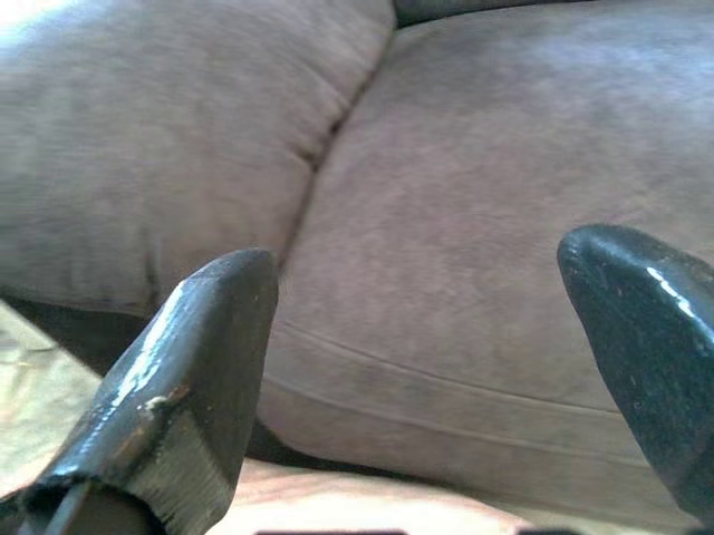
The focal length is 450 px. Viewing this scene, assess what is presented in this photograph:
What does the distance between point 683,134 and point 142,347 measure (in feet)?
1.109

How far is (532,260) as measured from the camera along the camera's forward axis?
0.260 meters

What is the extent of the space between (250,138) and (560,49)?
0.951ft

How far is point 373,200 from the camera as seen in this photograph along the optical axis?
1.005 ft

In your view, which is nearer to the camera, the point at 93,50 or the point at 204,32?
the point at 93,50

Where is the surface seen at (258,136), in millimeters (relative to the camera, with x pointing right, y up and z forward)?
(-62, 77, 277)

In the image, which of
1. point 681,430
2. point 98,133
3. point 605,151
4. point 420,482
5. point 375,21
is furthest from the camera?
point 375,21

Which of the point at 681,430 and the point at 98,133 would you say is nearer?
the point at 681,430

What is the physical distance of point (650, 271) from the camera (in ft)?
0.234

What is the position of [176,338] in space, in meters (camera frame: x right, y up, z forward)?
(-0.025, -0.011, 0.062)

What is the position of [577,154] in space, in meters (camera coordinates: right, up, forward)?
(0.142, 0.069, 0.289)

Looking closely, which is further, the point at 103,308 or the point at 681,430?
the point at 103,308

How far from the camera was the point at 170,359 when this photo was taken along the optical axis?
0.197 feet

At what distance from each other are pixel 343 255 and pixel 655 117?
229mm

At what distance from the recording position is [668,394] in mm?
69

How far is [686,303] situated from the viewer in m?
0.064

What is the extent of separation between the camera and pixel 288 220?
289 mm

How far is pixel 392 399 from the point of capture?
0.279 metres

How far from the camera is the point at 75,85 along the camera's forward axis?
0.232 m

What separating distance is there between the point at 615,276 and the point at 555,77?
0.330 metres

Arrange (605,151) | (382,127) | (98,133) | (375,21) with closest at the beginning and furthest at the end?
(98,133) < (605,151) < (382,127) < (375,21)
